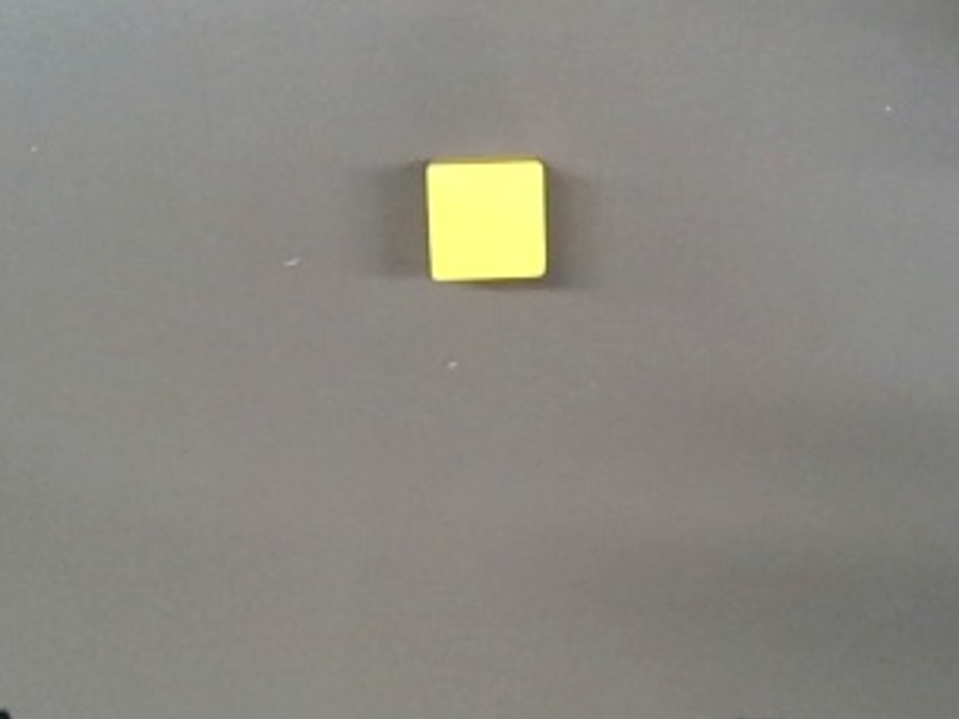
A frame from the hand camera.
[request] Tell me if the yellow block near <490, 206> would slide into a 35 mm opening without touching the sides. Reply YES or NO.
[reply] NO
[request] please estimate depth for the yellow block near <490, 206>
Tell me briefly.
[reply] Looks like 522 mm.
